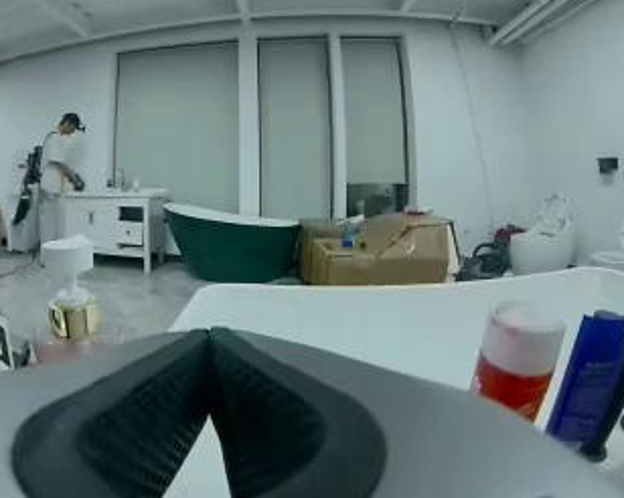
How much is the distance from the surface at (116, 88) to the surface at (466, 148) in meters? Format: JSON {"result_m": 4.28}
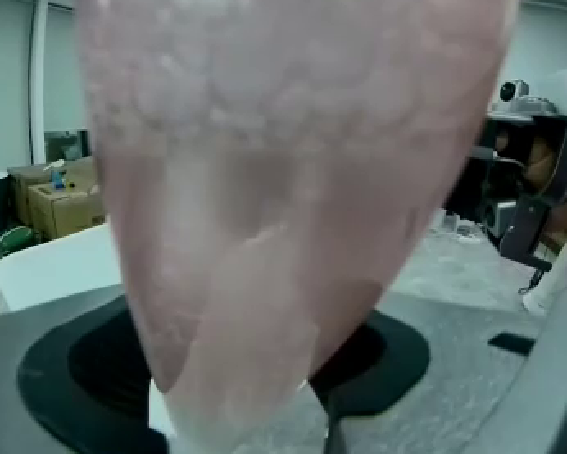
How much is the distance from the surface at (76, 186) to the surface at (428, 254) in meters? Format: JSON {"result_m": 3.05}
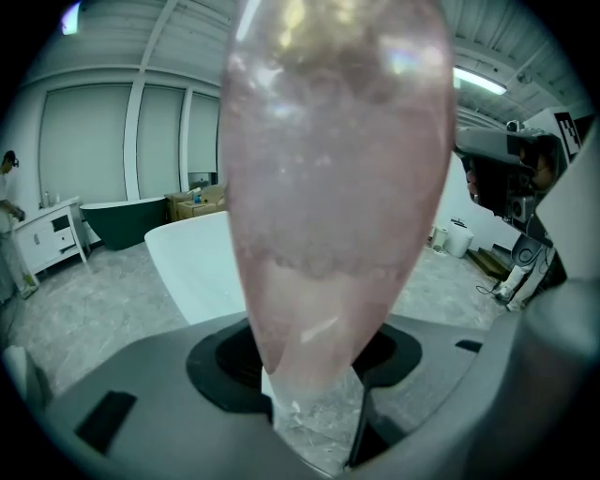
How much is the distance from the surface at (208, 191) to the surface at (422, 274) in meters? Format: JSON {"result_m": 2.99}
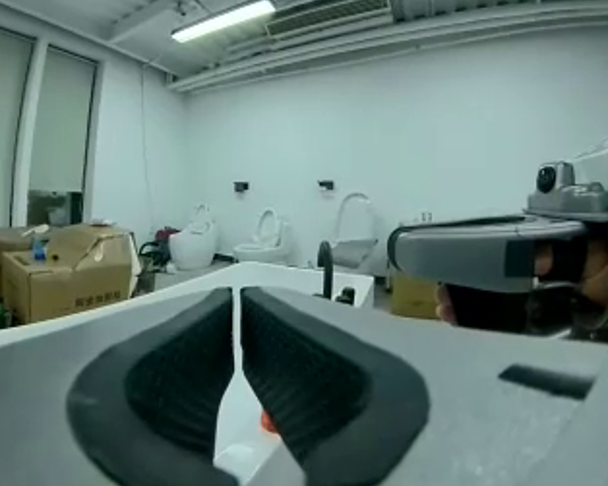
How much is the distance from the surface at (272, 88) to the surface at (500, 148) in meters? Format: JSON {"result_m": 2.90}
